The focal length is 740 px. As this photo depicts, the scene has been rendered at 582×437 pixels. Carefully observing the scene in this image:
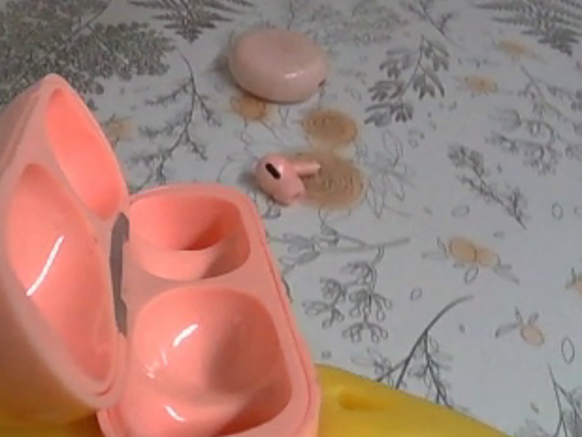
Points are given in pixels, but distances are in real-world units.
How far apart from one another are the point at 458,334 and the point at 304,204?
0.08 metres

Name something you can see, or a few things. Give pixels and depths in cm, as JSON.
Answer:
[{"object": "open charging case", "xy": [151, 341], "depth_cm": 7.9}]

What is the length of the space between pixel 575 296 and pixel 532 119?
12.3 cm

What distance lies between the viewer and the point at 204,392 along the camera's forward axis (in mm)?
77

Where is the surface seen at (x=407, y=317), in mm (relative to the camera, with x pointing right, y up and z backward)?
(40, -34, -272)

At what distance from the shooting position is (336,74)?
1.276ft

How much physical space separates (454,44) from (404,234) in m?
0.18

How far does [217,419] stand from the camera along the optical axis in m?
0.07

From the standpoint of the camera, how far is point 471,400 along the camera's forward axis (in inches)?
9.91

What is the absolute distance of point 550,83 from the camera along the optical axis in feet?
1.39

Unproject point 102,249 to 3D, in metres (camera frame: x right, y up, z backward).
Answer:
(-0.022, -0.004, -0.083)

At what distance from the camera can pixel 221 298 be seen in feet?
0.28

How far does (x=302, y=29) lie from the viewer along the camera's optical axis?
42.1cm

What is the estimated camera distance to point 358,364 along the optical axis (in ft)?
0.83

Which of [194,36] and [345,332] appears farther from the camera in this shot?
[194,36]

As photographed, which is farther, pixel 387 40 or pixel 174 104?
pixel 387 40

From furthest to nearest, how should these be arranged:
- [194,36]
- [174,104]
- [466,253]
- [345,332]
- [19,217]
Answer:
[194,36], [174,104], [466,253], [345,332], [19,217]

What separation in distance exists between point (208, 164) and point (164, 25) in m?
0.12
